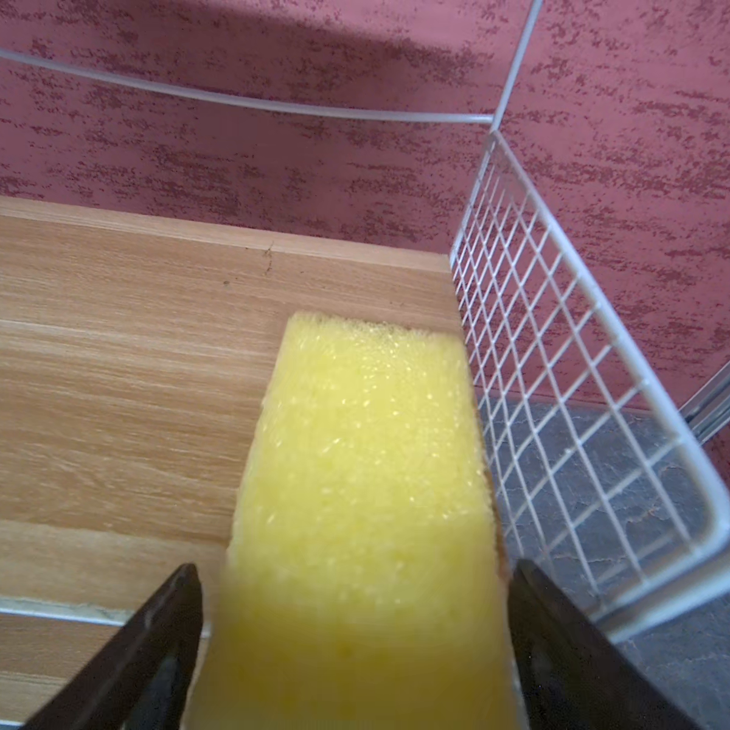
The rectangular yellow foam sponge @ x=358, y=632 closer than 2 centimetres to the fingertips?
yep

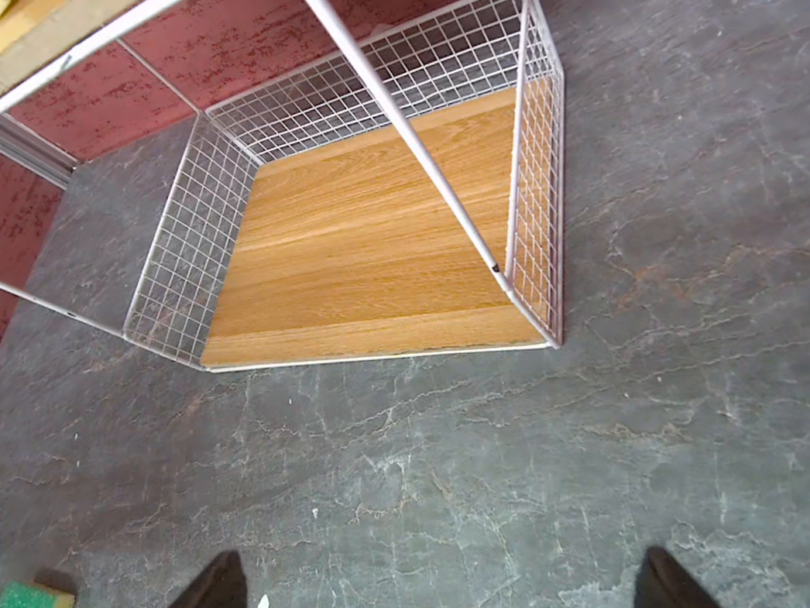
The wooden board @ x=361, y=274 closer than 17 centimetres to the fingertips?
nope

